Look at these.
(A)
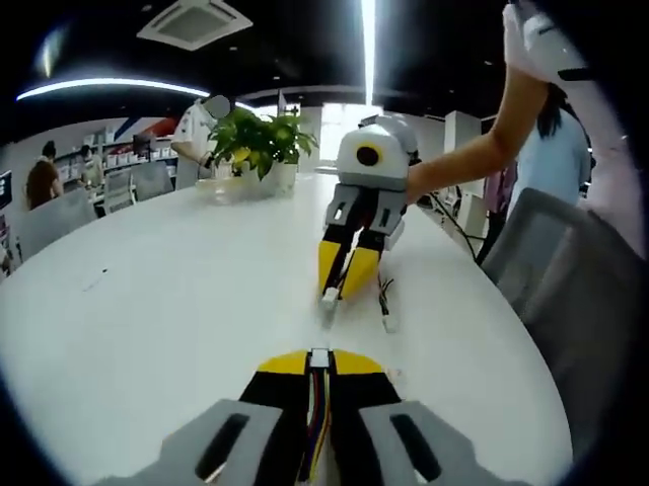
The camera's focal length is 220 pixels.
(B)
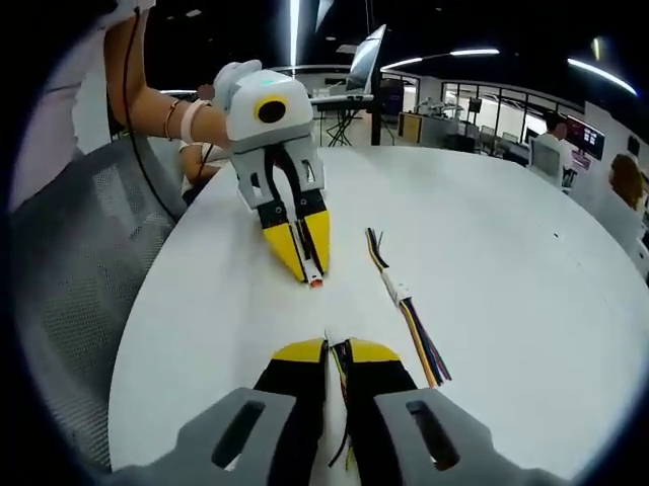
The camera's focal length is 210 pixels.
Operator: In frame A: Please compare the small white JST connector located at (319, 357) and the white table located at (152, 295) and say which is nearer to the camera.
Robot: the small white JST connector
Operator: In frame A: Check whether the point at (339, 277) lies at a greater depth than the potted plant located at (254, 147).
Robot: no
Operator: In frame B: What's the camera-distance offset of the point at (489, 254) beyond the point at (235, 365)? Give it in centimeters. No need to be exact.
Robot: 8 centimeters
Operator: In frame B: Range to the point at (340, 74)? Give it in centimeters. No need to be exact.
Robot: 460 centimeters
